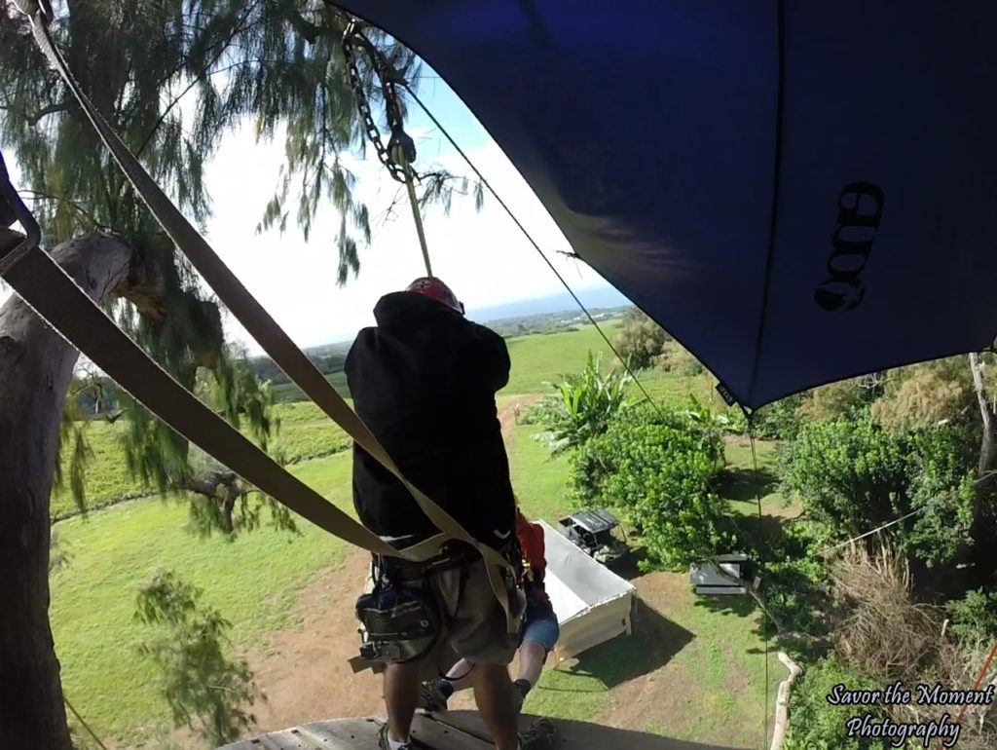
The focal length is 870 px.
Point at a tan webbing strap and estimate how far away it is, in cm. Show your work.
Position in the image: (271, 332)
Opposite edges: (31, 18), (514, 631)
Apparent span = √((514 − 31)² + (631 − 18)²) = 780 px
Physical span ≈ 166.0 cm
Distance from the camera = focal length × physical span / apparent span = 870 × 166.0 / 780 = 185.2 cm
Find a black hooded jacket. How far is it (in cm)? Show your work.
Position in the image: (430, 420)
Opposite edges: (411, 292), (434, 532)
Apparent span = √((434 − 411)² + (532 − 292)²) = 241 px
Physical span ≈ 74.9 cm
Distance from the camera = focal length × physical span / apparent span = 870 × 74.9 / 241 = 270.4 cm
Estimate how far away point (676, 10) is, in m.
2.280
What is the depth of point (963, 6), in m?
2.110
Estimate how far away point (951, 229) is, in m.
2.588
